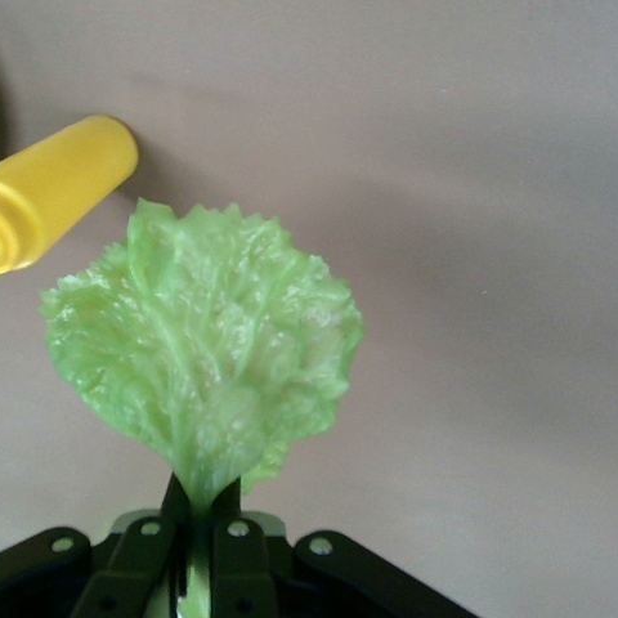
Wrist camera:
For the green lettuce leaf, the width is 8 centimetres.
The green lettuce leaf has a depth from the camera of 14 centimetres.
